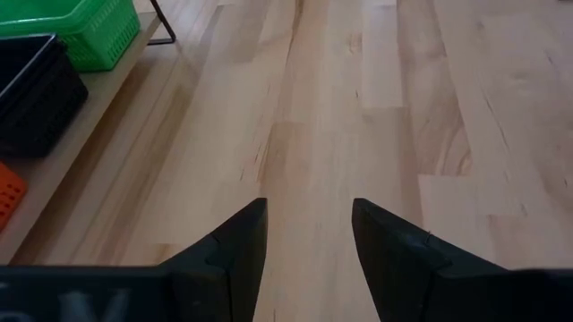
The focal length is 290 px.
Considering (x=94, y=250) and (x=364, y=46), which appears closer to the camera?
(x=94, y=250)

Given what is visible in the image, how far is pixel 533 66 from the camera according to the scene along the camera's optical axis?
297 mm

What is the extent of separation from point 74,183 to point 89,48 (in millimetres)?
149

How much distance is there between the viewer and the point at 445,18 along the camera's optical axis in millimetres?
363

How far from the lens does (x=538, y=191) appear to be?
0.229 m

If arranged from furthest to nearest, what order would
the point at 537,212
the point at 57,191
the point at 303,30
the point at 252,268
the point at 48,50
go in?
the point at 303,30, the point at 57,191, the point at 48,50, the point at 537,212, the point at 252,268

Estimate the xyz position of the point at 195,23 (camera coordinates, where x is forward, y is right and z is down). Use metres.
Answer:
(0.461, -0.149, -0.226)

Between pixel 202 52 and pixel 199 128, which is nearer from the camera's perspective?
pixel 199 128

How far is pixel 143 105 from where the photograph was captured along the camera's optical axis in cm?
36.9

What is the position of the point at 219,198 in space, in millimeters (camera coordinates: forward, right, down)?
(276, -65, 32)

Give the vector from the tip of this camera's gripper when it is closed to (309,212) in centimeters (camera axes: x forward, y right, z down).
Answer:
(14.4, 0.8, 2.3)

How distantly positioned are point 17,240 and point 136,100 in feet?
0.669

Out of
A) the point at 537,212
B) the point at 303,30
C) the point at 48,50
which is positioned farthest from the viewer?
the point at 303,30

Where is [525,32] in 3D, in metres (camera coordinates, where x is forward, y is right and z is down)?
(0.326, 0.270, -0.150)

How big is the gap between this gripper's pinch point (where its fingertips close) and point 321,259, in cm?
13.5

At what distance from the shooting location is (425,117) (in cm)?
28.5

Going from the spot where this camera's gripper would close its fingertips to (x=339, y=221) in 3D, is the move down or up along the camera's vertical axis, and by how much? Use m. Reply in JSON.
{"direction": "down", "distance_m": 0.029}

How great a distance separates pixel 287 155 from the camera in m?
0.289

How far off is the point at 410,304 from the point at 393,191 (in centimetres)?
19.3

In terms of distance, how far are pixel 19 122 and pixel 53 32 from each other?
0.356 feet

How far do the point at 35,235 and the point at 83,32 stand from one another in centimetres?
21.3

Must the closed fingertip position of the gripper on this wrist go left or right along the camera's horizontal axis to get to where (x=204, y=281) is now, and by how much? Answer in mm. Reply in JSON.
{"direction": "left", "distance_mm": 23}

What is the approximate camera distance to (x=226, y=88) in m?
0.359

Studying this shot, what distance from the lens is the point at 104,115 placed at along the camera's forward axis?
37.1 centimetres

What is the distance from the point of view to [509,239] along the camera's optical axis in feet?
0.704

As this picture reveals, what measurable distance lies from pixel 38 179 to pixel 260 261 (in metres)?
0.282
